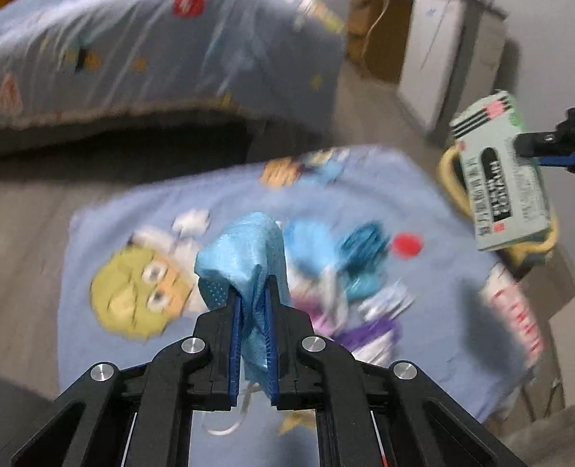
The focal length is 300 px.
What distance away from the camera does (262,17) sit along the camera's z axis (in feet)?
1.66

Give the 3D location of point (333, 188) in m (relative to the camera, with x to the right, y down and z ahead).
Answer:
(0.066, -0.063, 0.413)

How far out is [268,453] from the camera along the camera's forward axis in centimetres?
19.4

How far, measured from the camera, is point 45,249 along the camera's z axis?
1.795ft

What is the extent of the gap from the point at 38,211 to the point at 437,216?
0.95 m

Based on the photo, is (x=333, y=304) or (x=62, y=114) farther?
(x=62, y=114)

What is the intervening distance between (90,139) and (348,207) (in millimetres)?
959

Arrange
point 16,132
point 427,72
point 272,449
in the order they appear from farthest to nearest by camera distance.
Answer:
point 427,72 > point 16,132 > point 272,449

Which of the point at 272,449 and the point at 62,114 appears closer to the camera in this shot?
the point at 272,449

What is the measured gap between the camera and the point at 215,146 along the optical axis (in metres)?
0.86

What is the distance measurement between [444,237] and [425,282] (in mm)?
84

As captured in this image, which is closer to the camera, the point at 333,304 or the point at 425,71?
the point at 333,304

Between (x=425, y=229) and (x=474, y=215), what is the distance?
15.5 cm

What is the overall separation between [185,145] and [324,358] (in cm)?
90.8

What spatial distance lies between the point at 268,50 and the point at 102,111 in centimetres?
45.1

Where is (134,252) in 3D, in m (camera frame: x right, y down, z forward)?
(-0.176, 0.024, 0.311)

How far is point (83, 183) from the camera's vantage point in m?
0.71

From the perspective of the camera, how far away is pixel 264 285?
0.11 m

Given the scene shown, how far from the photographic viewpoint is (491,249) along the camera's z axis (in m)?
0.20

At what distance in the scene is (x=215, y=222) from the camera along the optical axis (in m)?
0.36

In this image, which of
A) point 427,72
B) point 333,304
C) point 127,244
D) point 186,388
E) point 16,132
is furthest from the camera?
point 427,72

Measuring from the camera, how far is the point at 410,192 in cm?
41.3

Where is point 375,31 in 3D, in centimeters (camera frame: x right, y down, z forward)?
(48.4, -101.8, 121.5)
